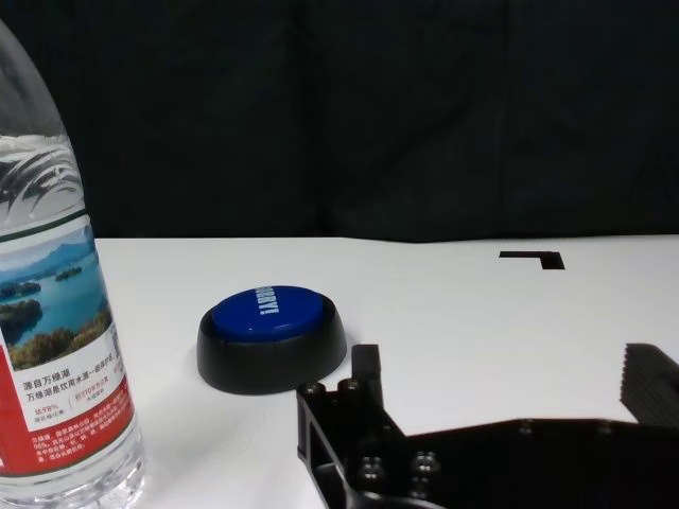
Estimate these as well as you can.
Which of the spot at pixel (290, 56) or the bottle at (58, 318) is the shorter distance from the camera? Reply in plain English.
Answer: The bottle at (58, 318) sits closer.
Which of the button at (271, 334) or the spot at pixel (6, 72) is the shorter distance from the camera? Reply in plain English.
Answer: The spot at pixel (6, 72) sits closer.
Which of the spot at pixel (431, 165) or the spot at pixel (422, 343) is the shorter distance from the camera? Reply in plain English.
Answer: The spot at pixel (422, 343) sits closer.
Which of the spot at pixel (137, 53) or the spot at pixel (546, 385) is the shorter distance from the camera? Reply in plain English.
Answer: The spot at pixel (546, 385) sits closer.
Along the viewing direction, how far away is the spot at pixel (42, 222)? Reply in plain English.
Answer: Its depth is about 8.4 in.
How long would a straight line from the bottle at (58, 318) to the button at (271, 334) be? Reply in plain English.
Answer: Estimated: 5.2 in.
How far from the spot at pixel (431, 165) is the spot at pixel (42, 222)? Reply in plain English.
Answer: Close to 15.0 in.
